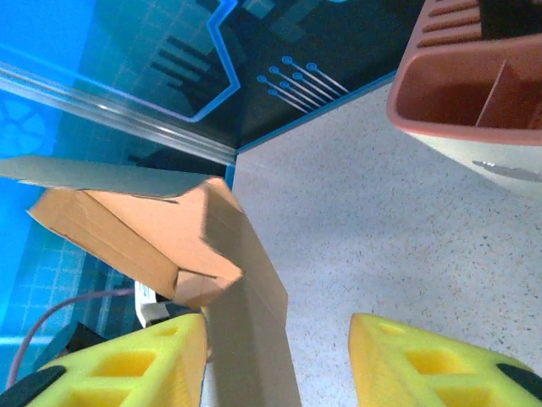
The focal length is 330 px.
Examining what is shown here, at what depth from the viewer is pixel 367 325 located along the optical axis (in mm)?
80

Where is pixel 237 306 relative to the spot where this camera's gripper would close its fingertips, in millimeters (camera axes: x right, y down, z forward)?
(-21, 21, 92)

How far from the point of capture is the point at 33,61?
642 millimetres

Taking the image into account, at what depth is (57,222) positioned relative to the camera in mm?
241

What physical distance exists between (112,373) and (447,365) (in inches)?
2.81

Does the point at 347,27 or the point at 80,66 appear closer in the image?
the point at 347,27

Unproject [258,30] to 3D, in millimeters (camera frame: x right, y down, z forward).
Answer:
(-20, -264, 494)

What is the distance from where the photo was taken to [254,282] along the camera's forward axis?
8.24 inches

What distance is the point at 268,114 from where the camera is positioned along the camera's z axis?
72.7 centimetres

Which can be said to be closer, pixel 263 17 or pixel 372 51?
pixel 263 17

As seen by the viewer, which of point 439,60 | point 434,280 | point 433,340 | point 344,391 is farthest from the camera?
point 344,391

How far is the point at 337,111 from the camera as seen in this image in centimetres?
60.7

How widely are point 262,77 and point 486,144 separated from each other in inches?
18.90

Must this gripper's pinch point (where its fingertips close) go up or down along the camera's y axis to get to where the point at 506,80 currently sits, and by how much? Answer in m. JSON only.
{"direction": "up", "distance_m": 0.110}

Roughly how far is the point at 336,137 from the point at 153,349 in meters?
0.562

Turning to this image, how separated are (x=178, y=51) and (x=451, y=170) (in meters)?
0.467

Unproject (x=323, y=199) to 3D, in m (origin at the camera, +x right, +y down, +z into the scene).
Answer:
(0.090, -0.013, 0.581)

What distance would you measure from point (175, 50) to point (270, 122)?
266 mm

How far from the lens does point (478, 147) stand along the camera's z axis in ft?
0.670

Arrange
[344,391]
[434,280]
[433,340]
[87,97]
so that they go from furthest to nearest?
[87,97] → [344,391] → [434,280] → [433,340]

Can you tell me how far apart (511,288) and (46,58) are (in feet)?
2.688

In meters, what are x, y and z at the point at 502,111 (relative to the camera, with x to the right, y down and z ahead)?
(0.145, -0.060, 0.206)

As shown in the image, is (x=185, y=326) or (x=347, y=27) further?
(x=347, y=27)

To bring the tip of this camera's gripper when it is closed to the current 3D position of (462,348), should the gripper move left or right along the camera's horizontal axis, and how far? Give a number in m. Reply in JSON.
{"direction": "right", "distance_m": 0.038}

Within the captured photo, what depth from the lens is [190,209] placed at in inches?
9.27

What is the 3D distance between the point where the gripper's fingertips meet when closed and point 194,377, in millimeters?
25

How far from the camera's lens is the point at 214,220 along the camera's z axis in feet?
0.598
